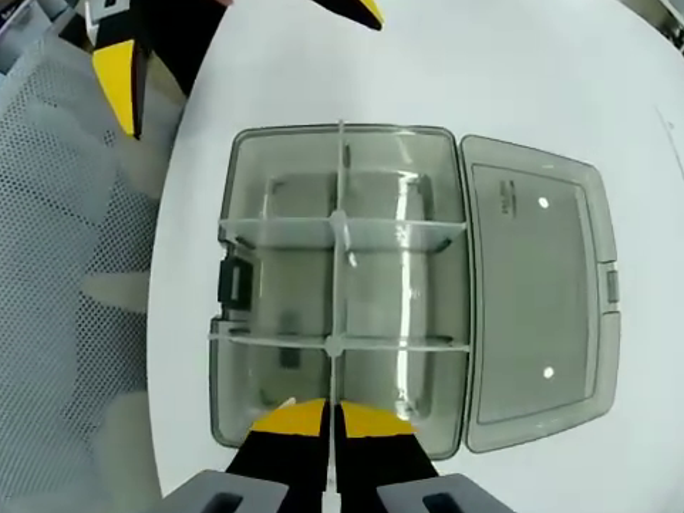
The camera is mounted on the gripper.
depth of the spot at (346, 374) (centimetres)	16.0
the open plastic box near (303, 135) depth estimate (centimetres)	14.6
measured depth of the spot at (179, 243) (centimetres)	18.4
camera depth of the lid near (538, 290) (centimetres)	14.0
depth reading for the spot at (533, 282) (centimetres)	14.0
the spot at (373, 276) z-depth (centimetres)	17.1
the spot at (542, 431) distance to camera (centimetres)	11.5
